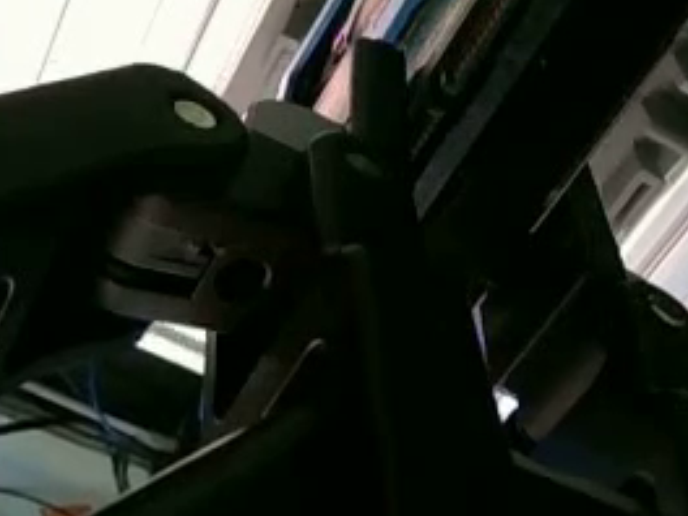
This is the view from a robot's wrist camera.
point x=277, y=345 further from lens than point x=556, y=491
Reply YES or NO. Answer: YES
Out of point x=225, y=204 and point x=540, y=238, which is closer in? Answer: point x=225, y=204
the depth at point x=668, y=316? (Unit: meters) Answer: 0.125
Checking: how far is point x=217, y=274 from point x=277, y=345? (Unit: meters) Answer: 0.011
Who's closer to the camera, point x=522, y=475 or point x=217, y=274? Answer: point x=522, y=475
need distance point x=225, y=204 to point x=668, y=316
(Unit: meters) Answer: 0.056
